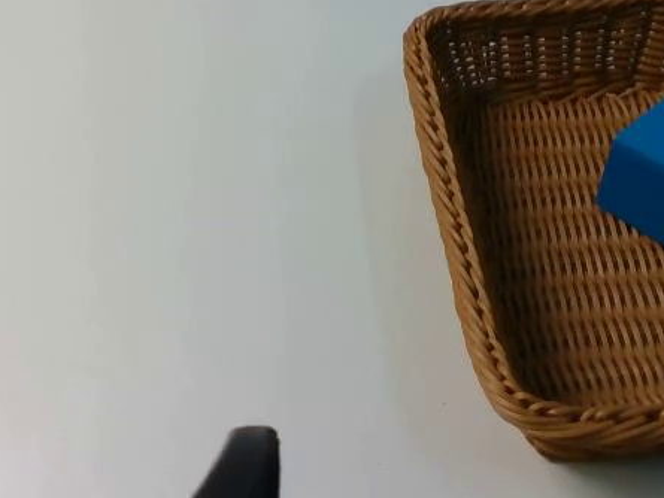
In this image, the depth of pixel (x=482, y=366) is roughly 15.7 inches.
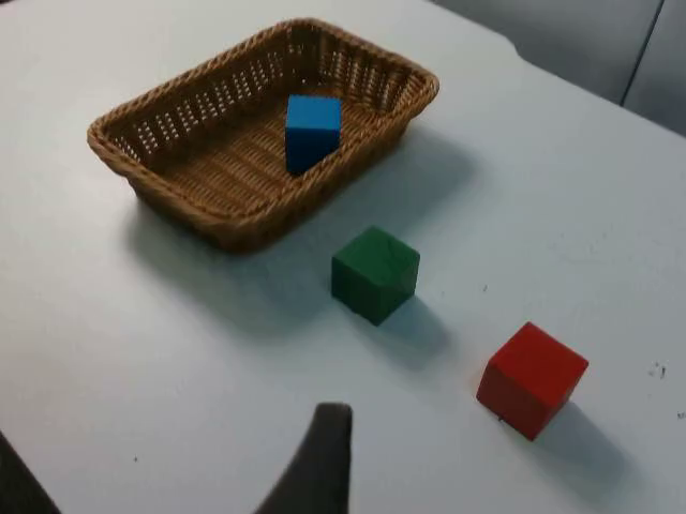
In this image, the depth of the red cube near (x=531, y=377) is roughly 17.1 inches.
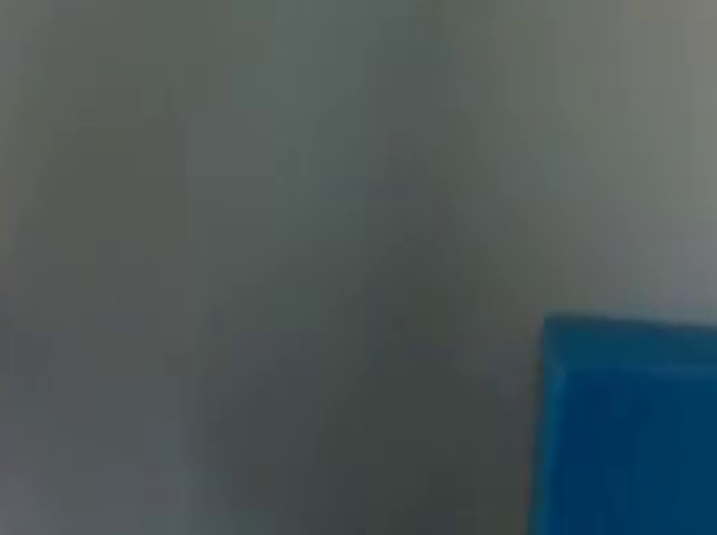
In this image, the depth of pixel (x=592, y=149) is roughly 9.1 inches.
